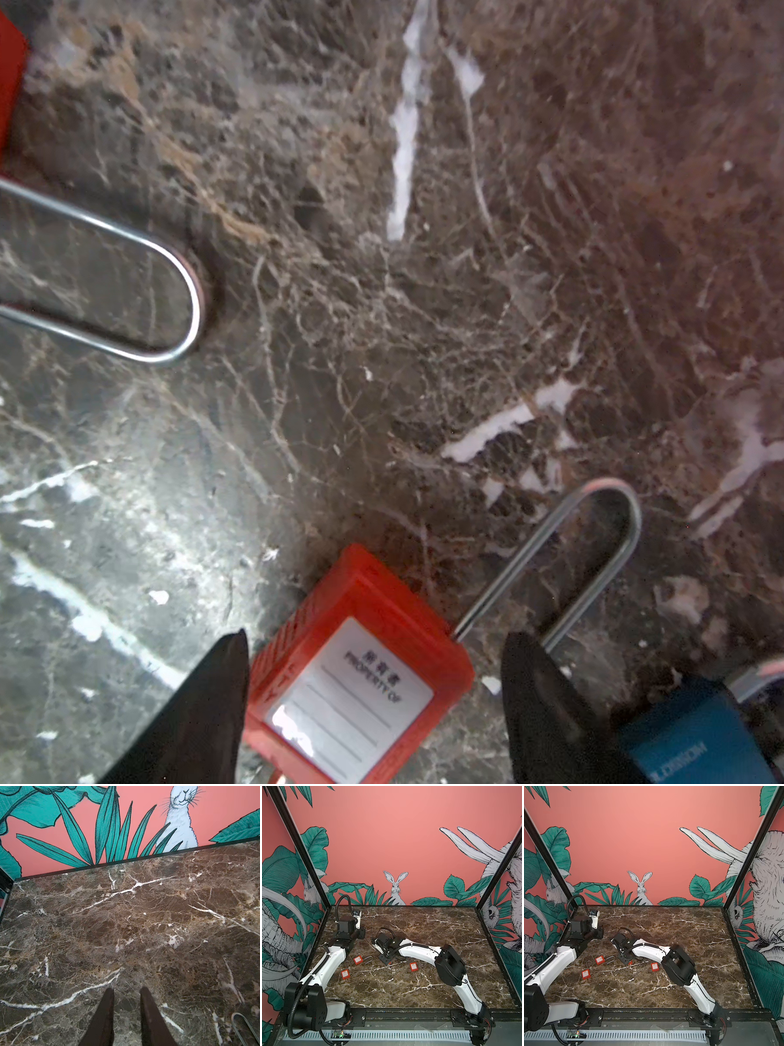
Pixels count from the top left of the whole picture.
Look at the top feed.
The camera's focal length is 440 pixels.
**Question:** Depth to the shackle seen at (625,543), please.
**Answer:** 12.4 centimetres

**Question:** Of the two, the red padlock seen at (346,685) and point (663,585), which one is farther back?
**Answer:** point (663,585)

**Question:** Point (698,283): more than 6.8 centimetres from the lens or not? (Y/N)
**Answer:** Y

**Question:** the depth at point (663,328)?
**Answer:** 12.3 centimetres

